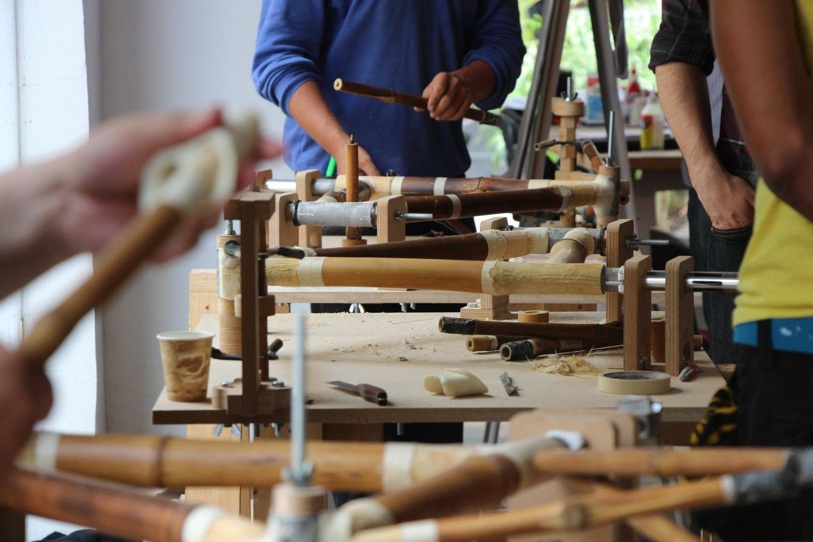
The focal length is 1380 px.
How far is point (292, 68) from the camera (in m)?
2.971
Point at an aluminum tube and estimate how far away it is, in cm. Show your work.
Location: (333, 213)
Edge pixels: (288, 212), (375, 215)
Apparent span = √((375 - 288)² + (215 - 212)²) = 87 px
Actual span ≈ 15.7 cm
Distance from the camera = focal length × actual span / apparent span = 1380 × 15.7 / 87 = 249.0 cm
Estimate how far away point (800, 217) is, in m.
1.593
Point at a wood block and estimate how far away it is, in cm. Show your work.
Location: (679, 315)
Edge pixels: (677, 375), (680, 256)
Apparent span = √((680 - 677)² + (375 - 256)²) = 119 px
Actual span ≈ 16.9 cm
Distance from the camera = focal length × actual span / apparent span = 1380 × 16.9 / 119 = 196.0 cm
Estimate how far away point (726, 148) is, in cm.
258.8
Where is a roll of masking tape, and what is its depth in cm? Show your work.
Location: (634, 383)
Edge pixels: (598, 383), (670, 383)
Apparent span = 670 - 598 = 72 px
Actual span ≈ 9.7 cm
Distance from the camera = focal length × actual span / apparent span = 1380 × 9.7 / 72 = 185.9 cm
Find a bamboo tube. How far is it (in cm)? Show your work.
Location: (242, 462)
Edge pixels: (17, 459), (492, 449)
Apparent span = √((492 - 17)² + (459 - 449)²) = 475 px
Actual span ≈ 46.5 cm
Distance from the camera = focal length × actual span / apparent span = 1380 × 46.5 / 475 = 135.1 cm
